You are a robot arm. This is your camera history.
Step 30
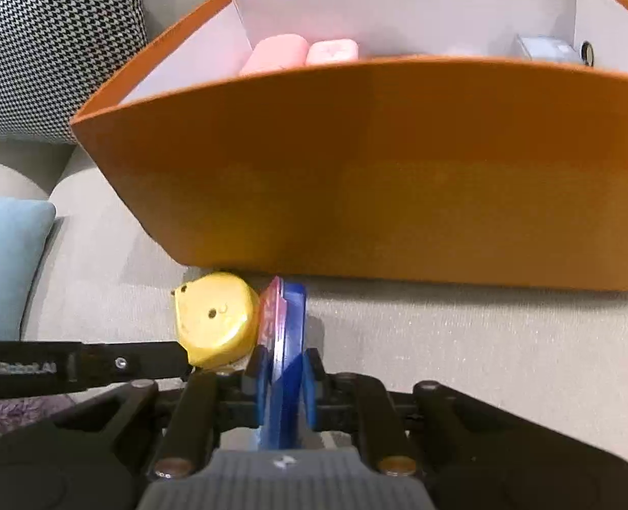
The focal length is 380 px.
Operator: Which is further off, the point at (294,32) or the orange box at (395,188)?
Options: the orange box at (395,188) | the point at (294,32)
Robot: the point at (294,32)
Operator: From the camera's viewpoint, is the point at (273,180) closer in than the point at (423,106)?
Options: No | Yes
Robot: No
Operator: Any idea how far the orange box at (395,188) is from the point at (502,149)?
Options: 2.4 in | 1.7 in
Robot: 1.7 in
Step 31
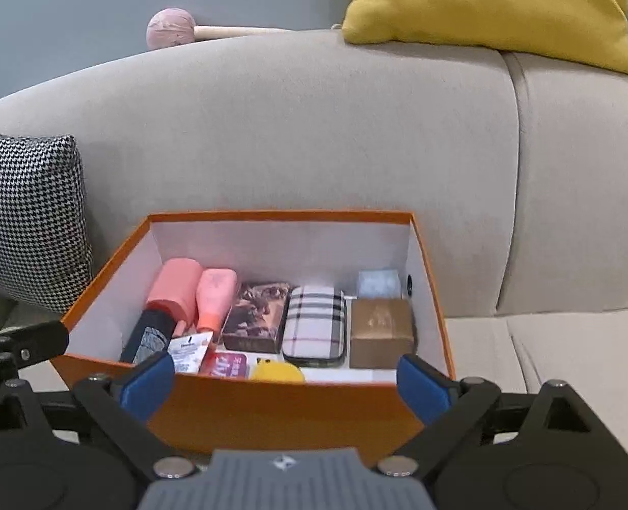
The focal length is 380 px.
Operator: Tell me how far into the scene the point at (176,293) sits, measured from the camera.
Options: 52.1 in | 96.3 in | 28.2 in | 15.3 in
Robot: 15.3 in
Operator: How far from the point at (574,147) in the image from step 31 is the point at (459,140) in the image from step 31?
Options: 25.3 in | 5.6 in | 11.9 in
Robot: 5.6 in
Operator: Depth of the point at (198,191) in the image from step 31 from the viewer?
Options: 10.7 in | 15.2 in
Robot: 15.2 in
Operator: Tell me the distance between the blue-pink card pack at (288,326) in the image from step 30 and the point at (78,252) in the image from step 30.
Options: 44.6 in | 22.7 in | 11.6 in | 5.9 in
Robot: 11.6 in
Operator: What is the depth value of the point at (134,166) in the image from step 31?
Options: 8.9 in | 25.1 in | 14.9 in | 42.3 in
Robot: 14.9 in
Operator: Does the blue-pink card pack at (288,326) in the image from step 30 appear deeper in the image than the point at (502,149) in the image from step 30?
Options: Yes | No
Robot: Yes
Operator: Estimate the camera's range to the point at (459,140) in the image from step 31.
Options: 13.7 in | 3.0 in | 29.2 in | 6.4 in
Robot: 13.7 in
